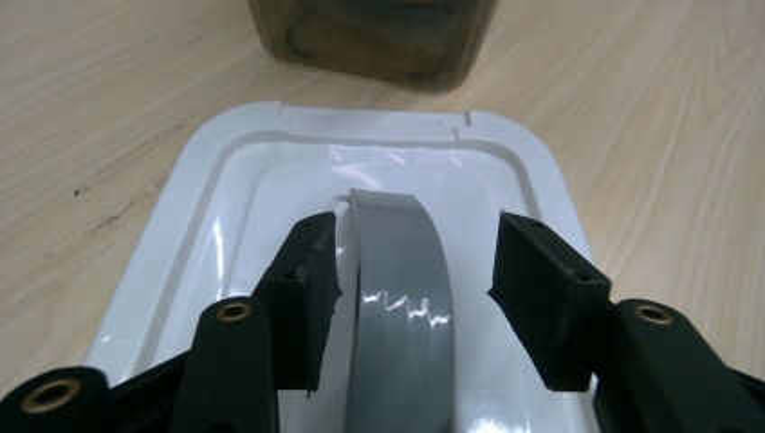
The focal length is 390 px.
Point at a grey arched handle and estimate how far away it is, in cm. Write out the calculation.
Location: (403, 298)
Edges: (357, 311), (451, 314)
Span in the image = sqrt((451 - 357)^2 + (314 - 311)^2) = 94 px
Physical span: about 2.1 cm
Distance from the camera = focal length * physical span / span in the image = 390 * 2.1 / 94 = 8.7 cm
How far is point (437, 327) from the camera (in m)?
0.086
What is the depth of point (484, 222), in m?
0.167
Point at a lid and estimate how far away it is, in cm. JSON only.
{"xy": [224, 181], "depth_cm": 17.4}
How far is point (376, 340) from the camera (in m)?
0.093
